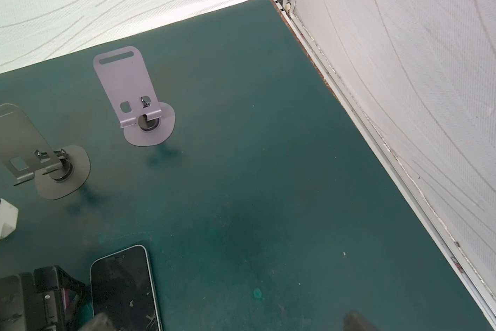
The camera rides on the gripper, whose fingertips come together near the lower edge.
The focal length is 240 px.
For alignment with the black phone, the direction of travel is left.
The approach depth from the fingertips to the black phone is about 15.2 cm.
